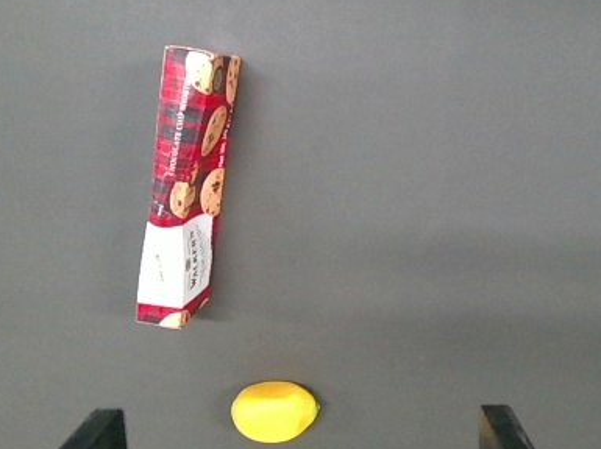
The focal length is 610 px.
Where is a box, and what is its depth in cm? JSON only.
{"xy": [199, 89], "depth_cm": 47.1}
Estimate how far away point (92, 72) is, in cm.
53.8
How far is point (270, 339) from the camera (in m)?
0.60
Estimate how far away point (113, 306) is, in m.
0.58
